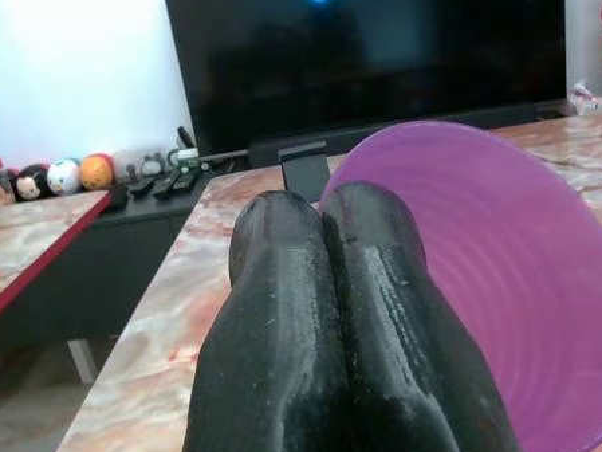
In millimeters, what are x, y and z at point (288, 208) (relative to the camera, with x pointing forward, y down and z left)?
(94, -3, 2)

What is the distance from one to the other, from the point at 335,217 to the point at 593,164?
71.8 cm

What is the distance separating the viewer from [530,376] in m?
0.127

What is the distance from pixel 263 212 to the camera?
9.4 cm

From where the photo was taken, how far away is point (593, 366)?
0.383 ft

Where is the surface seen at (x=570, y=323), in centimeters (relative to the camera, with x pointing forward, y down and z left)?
(12.6, 2.2, -6.0)

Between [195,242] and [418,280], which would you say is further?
[195,242]

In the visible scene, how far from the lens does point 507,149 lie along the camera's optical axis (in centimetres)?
13.3

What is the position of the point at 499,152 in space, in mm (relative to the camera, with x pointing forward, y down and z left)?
(134, -18, -48)

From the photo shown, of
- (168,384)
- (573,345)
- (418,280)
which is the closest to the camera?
(418,280)

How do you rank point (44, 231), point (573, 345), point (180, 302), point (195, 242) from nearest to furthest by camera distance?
point (573, 345) < point (180, 302) < point (195, 242) < point (44, 231)

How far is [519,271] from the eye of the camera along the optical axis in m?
0.137

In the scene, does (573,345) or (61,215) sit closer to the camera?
(573,345)

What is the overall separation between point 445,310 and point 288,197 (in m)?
0.040

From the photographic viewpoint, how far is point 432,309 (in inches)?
2.66

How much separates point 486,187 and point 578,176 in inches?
24.17

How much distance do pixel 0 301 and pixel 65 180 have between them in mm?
1024

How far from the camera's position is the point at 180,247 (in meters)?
0.694

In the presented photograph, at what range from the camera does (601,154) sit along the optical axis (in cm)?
73.4

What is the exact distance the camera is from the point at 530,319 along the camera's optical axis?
0.134 metres

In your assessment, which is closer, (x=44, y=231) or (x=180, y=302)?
(x=180, y=302)

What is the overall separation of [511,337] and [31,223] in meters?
0.952

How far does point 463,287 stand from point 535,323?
1.9 cm
